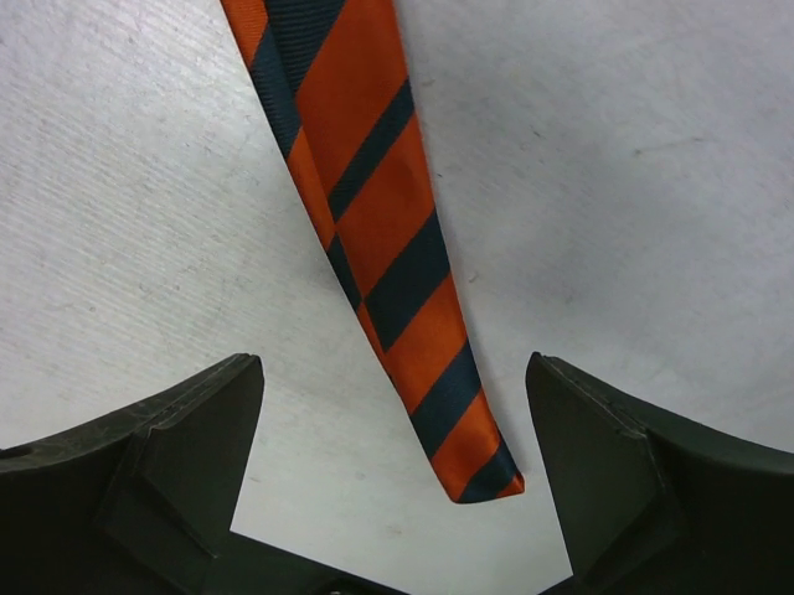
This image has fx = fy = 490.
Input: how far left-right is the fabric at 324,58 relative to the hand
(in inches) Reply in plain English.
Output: Seen from the wrist camera, the fabric at 324,58 is offset from the fingertips by 0.6 in left.
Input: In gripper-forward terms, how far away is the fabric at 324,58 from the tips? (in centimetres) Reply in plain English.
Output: Ignoring sideways offset, the fabric at 324,58 is ahead of the fingertips along the gripper's pointing direction by 5.5 cm.
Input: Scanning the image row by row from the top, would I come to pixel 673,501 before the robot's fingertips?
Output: No.
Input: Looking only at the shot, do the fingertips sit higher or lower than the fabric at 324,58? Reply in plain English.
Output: In the shot, the fingertips appear lower than the fabric at 324,58.
